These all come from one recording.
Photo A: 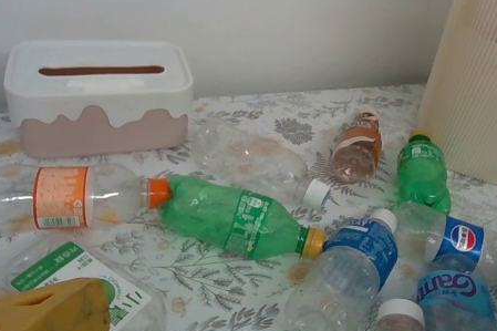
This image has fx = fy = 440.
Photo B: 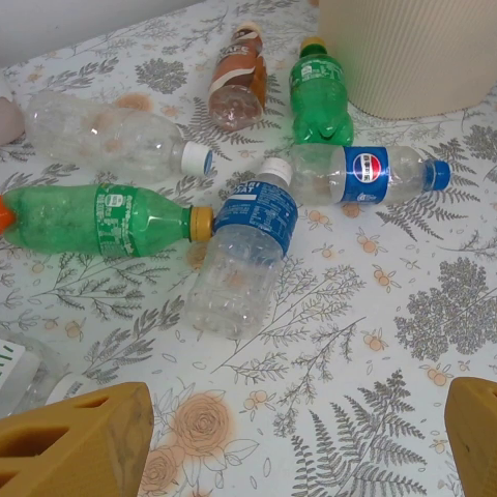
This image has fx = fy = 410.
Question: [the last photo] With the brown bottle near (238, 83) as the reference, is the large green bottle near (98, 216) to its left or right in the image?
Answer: Left.

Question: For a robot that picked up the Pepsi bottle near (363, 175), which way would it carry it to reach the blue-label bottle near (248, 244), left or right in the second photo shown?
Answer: Left.

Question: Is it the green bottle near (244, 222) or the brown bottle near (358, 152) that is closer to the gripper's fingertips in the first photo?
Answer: The green bottle.

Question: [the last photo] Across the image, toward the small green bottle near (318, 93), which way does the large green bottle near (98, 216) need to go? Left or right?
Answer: Right.

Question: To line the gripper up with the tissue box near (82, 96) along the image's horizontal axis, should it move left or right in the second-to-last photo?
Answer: Left.

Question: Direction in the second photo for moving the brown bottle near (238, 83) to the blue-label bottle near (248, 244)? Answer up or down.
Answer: Down.

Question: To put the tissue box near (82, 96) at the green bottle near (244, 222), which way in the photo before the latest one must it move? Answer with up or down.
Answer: Down.

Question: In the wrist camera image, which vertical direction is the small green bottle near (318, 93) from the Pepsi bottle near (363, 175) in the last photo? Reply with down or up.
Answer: Up.

